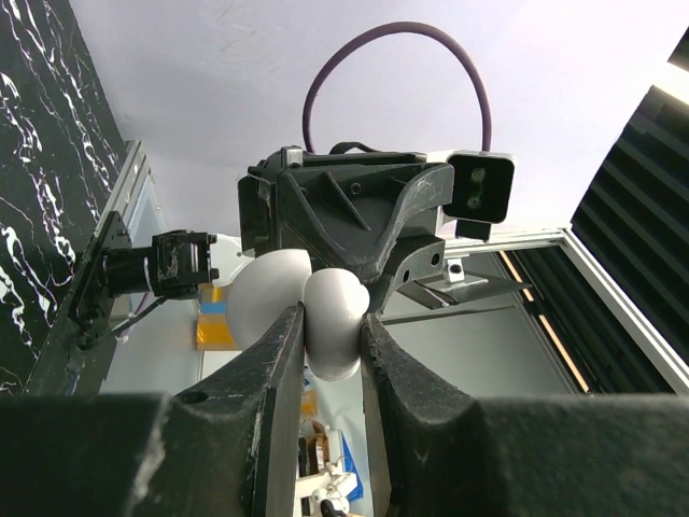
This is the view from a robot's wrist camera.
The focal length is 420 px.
(1) depth from camera for point (209, 136)
No need to be exact.
Solution: 74cm
(2) How far off is point (546, 26) from whoever took this picture? No need to be exact.
Solution: 67cm
(3) Which is nearest the camera out of point (258, 228) and point (446, 107)?
Solution: point (258, 228)
